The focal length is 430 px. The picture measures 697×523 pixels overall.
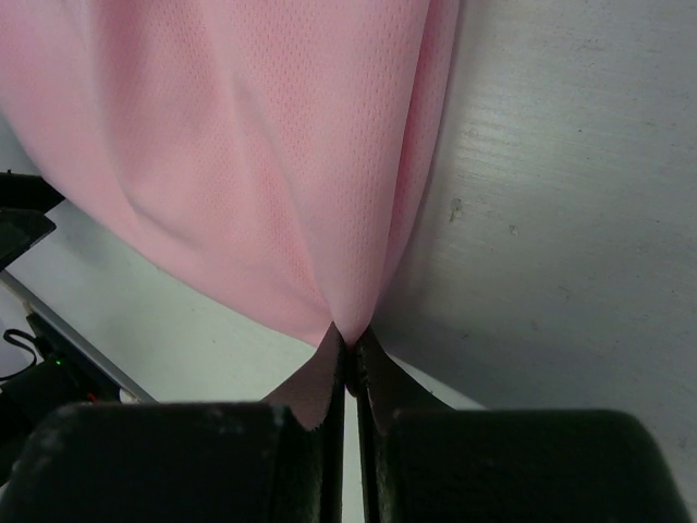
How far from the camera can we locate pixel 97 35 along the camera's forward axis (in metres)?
0.129

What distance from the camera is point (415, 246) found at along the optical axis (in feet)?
0.377

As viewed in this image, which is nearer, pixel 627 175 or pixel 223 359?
pixel 627 175

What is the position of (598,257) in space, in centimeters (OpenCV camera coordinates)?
(5.0, -0.2, 8.8)

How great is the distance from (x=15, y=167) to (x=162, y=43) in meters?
0.243

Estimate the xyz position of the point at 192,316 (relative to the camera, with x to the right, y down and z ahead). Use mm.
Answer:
(-88, 26, 229)

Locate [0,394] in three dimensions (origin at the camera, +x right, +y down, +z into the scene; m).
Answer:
(-0.343, 0.122, 0.407)

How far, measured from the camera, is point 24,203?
24.8 cm

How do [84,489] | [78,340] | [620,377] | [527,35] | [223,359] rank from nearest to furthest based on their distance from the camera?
1. [84,489]
2. [527,35]
3. [620,377]
4. [223,359]
5. [78,340]

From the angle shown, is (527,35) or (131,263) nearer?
(527,35)

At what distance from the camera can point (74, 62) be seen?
0.517 ft

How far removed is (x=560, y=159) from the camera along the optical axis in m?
0.083

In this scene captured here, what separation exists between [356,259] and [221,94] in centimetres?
6.3

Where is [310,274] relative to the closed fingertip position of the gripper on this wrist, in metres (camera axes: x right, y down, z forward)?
(-0.013, -0.016, -0.020)

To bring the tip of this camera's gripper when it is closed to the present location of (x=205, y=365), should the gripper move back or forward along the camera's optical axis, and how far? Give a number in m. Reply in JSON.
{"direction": "forward", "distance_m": 0.103}

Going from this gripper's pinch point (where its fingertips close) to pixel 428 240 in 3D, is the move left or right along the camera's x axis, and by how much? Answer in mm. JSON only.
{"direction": "right", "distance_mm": 20}

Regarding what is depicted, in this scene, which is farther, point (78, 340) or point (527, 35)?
point (78, 340)

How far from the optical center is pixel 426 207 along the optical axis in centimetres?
10.6

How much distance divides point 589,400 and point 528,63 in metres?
0.080

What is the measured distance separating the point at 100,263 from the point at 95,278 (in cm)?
3.0

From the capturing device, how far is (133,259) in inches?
9.48

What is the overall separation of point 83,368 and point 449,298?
1.467 ft

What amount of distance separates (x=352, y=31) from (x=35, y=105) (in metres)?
0.171

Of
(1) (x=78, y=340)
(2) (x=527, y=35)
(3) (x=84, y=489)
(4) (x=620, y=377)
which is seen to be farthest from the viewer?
(1) (x=78, y=340)

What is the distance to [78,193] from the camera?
0.197 m

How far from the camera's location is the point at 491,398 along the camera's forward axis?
12.5cm

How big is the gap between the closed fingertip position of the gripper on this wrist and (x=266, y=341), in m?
0.060
